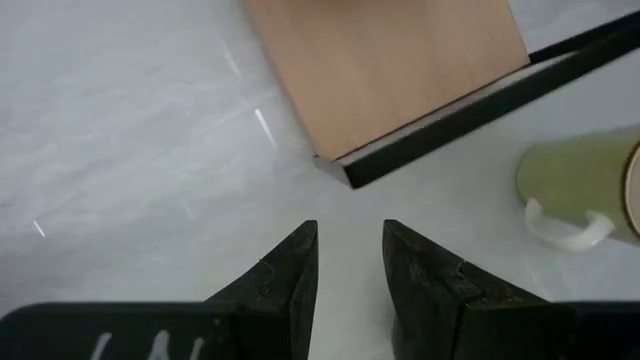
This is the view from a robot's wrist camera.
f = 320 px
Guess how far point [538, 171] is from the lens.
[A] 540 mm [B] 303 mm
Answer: [B] 303 mm
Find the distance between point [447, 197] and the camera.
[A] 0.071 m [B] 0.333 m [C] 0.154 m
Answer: [B] 0.333 m
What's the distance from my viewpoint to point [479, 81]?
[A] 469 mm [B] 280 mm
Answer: [B] 280 mm
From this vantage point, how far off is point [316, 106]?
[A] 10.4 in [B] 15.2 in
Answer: [A] 10.4 in
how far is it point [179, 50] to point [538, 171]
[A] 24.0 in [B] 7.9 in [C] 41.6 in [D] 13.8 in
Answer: [D] 13.8 in
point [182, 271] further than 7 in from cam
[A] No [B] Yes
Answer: [B] Yes
